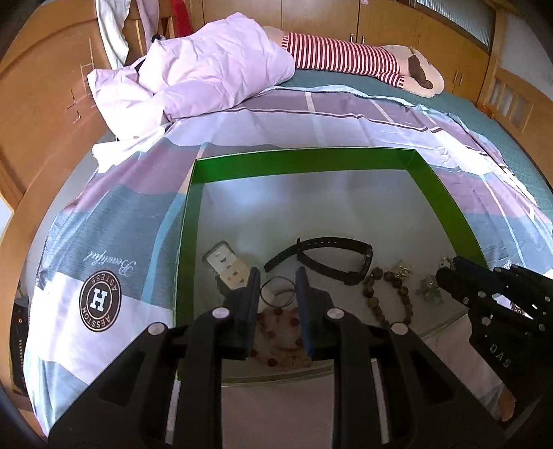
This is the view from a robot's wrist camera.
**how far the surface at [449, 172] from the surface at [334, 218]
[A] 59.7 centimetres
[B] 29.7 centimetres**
B

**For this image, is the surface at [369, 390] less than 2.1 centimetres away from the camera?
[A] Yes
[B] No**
B

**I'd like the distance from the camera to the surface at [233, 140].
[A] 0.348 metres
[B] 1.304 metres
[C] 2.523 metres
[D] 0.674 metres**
A

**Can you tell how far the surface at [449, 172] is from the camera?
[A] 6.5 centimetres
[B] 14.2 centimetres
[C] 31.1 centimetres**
C

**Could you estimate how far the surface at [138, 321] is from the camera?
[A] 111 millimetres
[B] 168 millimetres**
B

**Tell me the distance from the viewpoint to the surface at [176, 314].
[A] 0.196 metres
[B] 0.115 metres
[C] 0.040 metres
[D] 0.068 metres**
B

